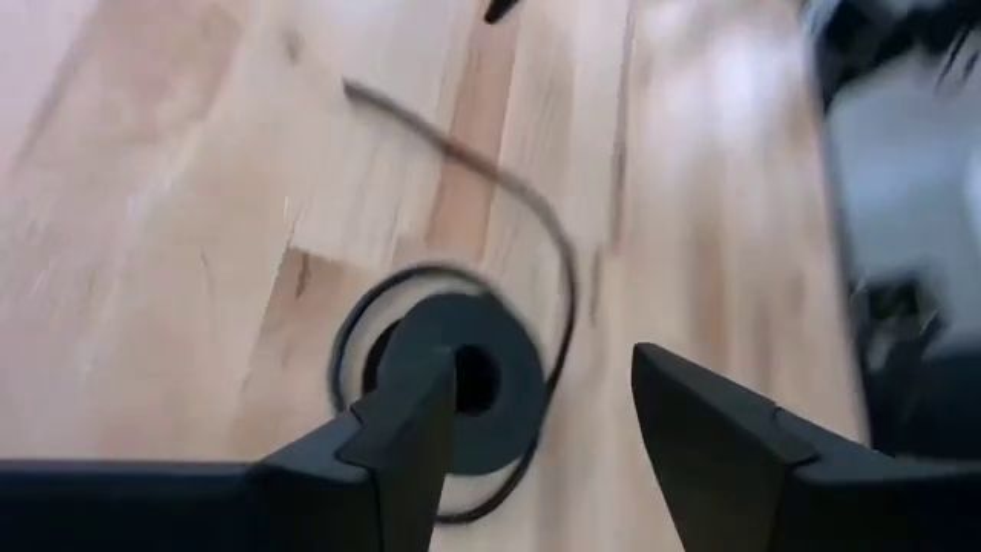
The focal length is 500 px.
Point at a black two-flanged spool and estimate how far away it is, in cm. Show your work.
Pixel: (462, 324)
Opposite edges: (401, 318), (533, 439)
Apparent span = √((533 - 401)² + (439 - 318)²) = 179 px
Real span ≈ 6.9 cm
Depth = focal length · real span / apparent span = 500 · 6.9 / 179 = 19.3 cm
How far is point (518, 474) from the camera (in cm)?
21.9
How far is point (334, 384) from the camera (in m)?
0.19
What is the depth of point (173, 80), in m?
0.20
